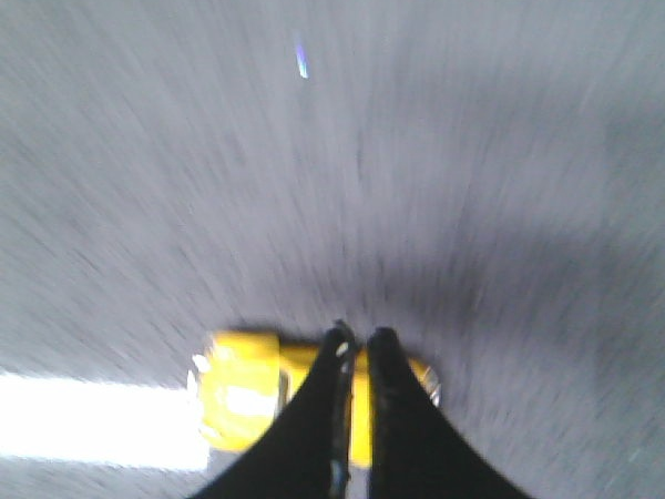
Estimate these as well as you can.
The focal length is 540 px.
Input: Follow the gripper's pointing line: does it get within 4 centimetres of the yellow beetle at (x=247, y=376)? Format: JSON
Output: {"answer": false}
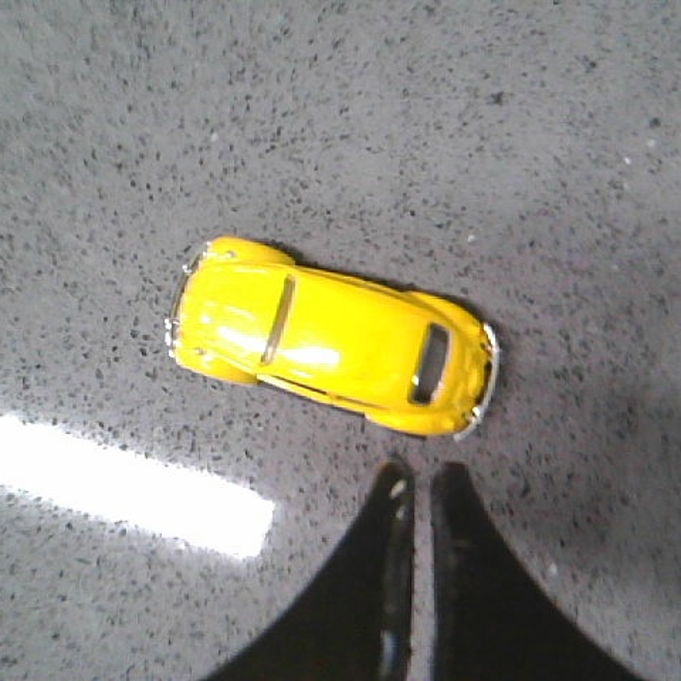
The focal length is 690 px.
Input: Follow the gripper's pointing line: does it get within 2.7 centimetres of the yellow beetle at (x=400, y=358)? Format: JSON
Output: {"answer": true}
